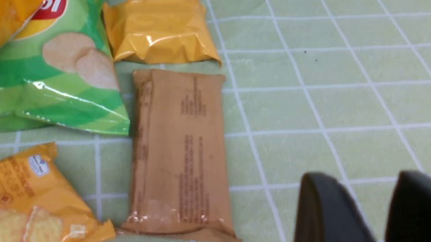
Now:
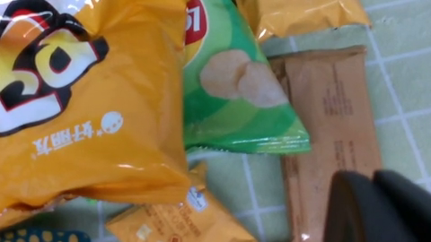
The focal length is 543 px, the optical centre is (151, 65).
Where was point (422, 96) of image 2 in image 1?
[268, 120]
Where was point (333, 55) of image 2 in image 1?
[196, 73]
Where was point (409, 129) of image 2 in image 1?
[254, 144]
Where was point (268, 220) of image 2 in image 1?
[108, 204]
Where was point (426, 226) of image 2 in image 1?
on the gripper
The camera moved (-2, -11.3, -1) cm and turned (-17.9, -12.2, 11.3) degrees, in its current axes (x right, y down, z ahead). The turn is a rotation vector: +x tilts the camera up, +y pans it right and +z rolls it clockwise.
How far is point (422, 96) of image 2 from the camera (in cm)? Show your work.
In image 1: (268, 120)
Lens distortion: small
With the camera's turn undone = (268, 120) rotated by (17.9, 12.2, -11.3) degrees = (394, -93)
Shift in y = -93 - 96 = -189 px
Pixels from centre = -93 - 65 = -158 px
Depth = (focal length · move down - pixels from centre · move ahead) / shift = (543 · (-11.3) - (-158) · (-1)) / (-189) = (-6135.9 - 158) / (-189) = -6293.9 / (-189) = 33.3 cm
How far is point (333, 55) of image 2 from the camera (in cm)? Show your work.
In image 1: (196, 73)
Lens distortion: small
With the camera's turn undone = (196, 73) rotated by (17.9, 12.2, -11.3) degrees = (305, -127)
Shift in y = -127 - 55 = -182 px
Pixels from centre = -127 - 65 = -192 px
Depth = (focal length · move down - pixels from centre · move ahead) / shift = (543 · (-11.3) - (-192) · (-1)) / (-182) = (-6135.9 - 192) / (-182) = -6327.9 / (-182) = 34.8 cm
